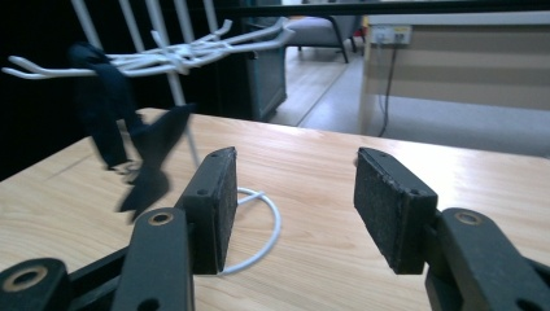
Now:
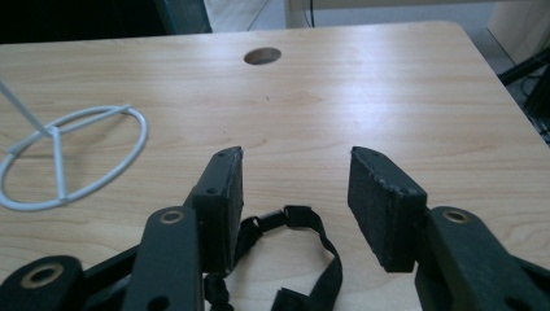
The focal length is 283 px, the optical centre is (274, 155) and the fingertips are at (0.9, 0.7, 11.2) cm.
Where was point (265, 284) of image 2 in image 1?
out of view
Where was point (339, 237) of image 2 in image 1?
out of view
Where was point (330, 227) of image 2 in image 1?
out of view
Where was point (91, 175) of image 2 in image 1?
[237, 252]
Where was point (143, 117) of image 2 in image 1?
[274, 205]
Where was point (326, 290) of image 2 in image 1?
out of view
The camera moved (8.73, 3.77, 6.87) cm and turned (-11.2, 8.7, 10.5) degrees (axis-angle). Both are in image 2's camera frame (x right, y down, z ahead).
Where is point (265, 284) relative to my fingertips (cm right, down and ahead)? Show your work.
In image 1: out of view, so can't triangulate
Depth ~ 16.3 cm
Right of the camera = (x - centre x) * depth / focal length = (265 - 274) * 16.3 / 283 = -0.5 cm
Down from the camera = (y - centre y) * depth / focal length = (284 - 155) * 16.3 / 283 = 7.4 cm
From the fingertips = (right, down, depth) - fingertips = (-0.5, 7.4, 16.3) - (0.9, 0.7, 11.2) = (-1.4, 6.7, 5.1) cm
Between the fingers? no
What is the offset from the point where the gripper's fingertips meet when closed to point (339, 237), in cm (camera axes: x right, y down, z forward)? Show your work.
In image 1: out of view, so can't triangulate
Depth ~ 17.8 cm
Right of the camera = (x - centre x) * depth / focal length = (339 - 274) * 17.8 / 283 = 4.1 cm
Down from the camera = (y - centre y) * depth / focal length = (237 - 155) * 17.8 / 283 = 5.2 cm
From the fingertips = (right, down, depth) - fingertips = (4.1, 5.2, 17.8) - (0.9, 0.7, 11.2) = (3.2, 4.5, 6.6) cm
Between the fingers? no
